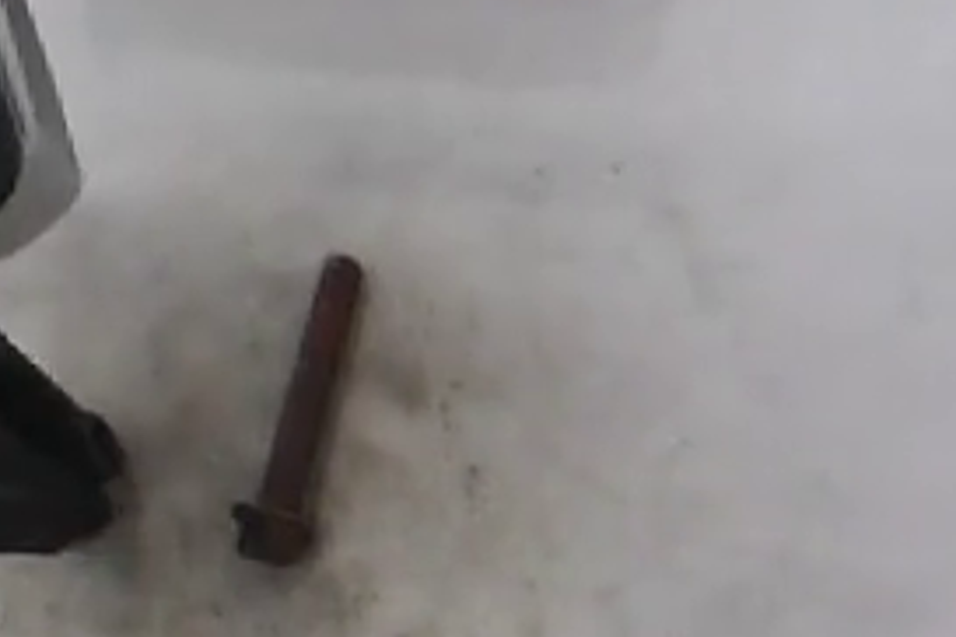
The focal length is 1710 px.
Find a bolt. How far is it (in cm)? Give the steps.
Pixel: (281, 519)
Edges: (268, 565), (326, 262)
Size in pixels = √((326 − 268)² + (565 − 262)²) = 309 px
Physical size ≈ 7.6 cm
Depth = focal length × physical size ÷ size in pixels = 1710 × 7.6 ÷ 309 = 42.1 cm
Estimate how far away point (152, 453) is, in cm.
42.5
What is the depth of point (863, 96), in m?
0.385
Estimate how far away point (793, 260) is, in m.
0.380
